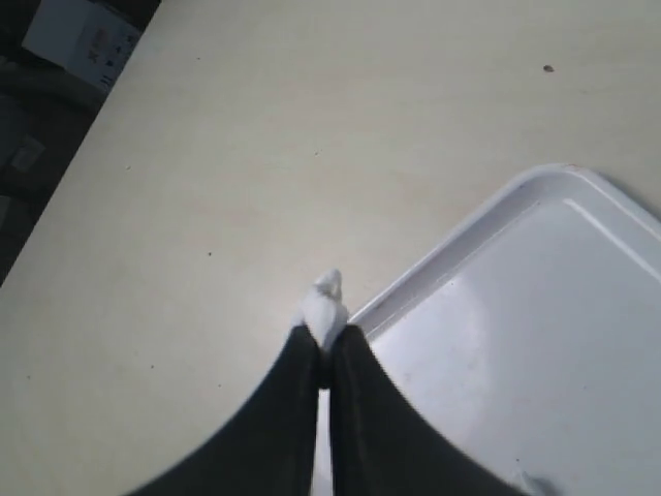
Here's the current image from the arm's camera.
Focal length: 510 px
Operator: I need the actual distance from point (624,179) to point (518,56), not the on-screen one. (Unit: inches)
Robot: They're about 4.5 inches apart.
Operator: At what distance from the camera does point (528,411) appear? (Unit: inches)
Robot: Approximately 9.3 inches.
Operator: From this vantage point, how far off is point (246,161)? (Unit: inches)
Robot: About 18.6 inches from the camera.
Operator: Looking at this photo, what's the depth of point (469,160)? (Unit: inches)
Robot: About 12.5 inches.
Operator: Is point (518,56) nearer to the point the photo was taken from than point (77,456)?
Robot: Yes
